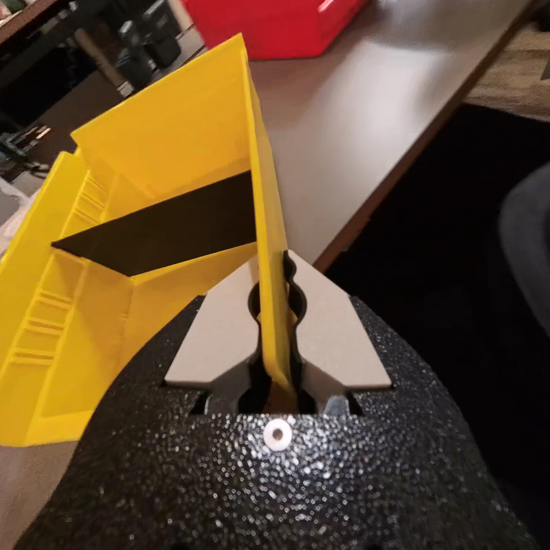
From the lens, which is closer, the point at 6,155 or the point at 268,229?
the point at 268,229

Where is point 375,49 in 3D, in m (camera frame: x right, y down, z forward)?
(0.138, -0.310, 0.318)

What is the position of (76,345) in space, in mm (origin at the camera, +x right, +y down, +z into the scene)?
(-170, 60, 197)

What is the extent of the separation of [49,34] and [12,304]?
1.80 meters

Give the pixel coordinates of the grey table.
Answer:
(357, 119)

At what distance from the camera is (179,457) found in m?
0.05

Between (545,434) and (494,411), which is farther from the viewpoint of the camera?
(494,411)

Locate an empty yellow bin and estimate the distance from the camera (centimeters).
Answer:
(178, 134), 26.5 centimeters

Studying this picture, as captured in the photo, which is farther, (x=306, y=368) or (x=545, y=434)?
(x=545, y=434)

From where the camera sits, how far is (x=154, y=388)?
6.2cm

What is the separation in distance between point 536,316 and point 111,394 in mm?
287

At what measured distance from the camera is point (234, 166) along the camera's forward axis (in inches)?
11.54

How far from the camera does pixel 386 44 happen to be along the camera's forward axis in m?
0.31

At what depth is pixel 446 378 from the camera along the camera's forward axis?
0.746 feet

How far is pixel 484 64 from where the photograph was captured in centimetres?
25.4

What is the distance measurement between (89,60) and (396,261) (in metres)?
2.35

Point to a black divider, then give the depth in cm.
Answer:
[166, 232], 20.5 cm

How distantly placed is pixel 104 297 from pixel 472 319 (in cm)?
36.9

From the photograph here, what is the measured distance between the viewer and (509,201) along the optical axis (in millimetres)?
248

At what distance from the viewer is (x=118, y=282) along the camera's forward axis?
0.24 metres
